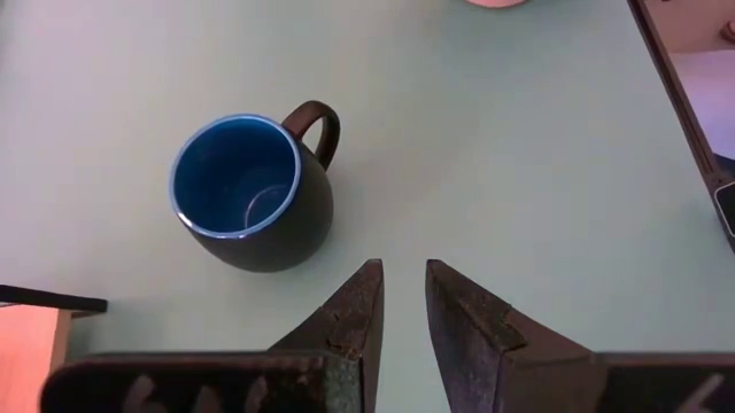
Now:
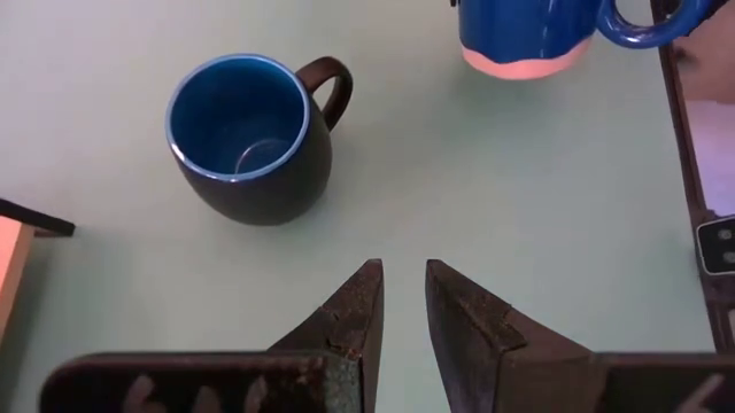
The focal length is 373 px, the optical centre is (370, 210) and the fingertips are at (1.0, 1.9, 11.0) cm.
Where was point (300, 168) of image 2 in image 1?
[301, 214]
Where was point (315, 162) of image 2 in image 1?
[314, 205]
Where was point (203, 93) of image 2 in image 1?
[201, 158]
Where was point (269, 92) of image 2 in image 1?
[261, 145]
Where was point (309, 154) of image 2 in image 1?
[306, 198]
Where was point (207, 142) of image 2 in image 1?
[212, 204]
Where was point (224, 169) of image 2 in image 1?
[232, 226]
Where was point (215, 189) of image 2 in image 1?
[226, 247]
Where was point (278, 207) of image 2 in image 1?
[289, 251]
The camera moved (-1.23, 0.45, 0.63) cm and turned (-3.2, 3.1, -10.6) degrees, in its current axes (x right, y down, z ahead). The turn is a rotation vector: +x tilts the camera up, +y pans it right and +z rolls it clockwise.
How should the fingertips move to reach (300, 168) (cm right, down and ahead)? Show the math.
In image 1: (301, 214)
Lens distortion: small
Without the rotation = (301, 214) rotated by (3.2, -3.1, 10.6) degrees = (282, 178)
Shift in x = 282 − 300 = -18 px
Pixels from centre = 282 − 370 = -88 px
Depth = (focal length × move right − pixels from centre × move ahead) ÷ shift = (373 × (-1.23) − (-88) × 0.63) ÷ (-18) = (-458.79 − (-55.44)) ÷ (-18) = -403.35 ÷ (-18) = 22.4 cm
Right of the camera = (x − centre x) × depth ÷ focal length = (300 − 370) × 22.4 ÷ 373 = -4.2 cm
Down from the camera = (y − centre y) × depth ÷ focal length = (168 − 210) × 22.4 ÷ 373 = -2.5 cm
Offset = (right, down, depth) − fingertips = (-4.2, -2.5, 22.4) − (1.0, 1.9, 11.0) = (-5.2, -4.4, 11.4) cm
If I closed now, would that point be between the fingertips? no
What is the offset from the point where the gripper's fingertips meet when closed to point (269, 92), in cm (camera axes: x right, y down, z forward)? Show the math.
In image 1: (261, 145)
Lens distortion: small
Without the rotation = (261, 145) rotated by (3.2, -3.1, 10.6) degrees = (254, 101)
Shift in x = 254 − 269 = -15 px
Pixels from centre = 254 − 370 = -116 px
Depth = (focal length × move right − pixels from centre × move ahead) ÷ shift = (373 × (-1.23) − (-116) × 0.63) ÷ (-15) = (-458.79 − (-73.08)) ÷ (-15) = -385.71 ÷ (-15) = 25.7 cm
Right of the camera = (x − centre x) × depth ÷ focal length = (269 − 370) × 25.7 ÷ 373 = -7.0 cm
Down from the camera = (y − centre y) × depth ÷ focal length = (92 − 210) × 25.7 ÷ 373 = -8.1 cm
Offset = (right, down, depth) − fingertips = (-7.0, -8.1, 25.7) − (1.0, 1.9, 11.0) = (-8.0, -10.0, 14.7) cm
If I closed now, would that point be between the fingertips? no
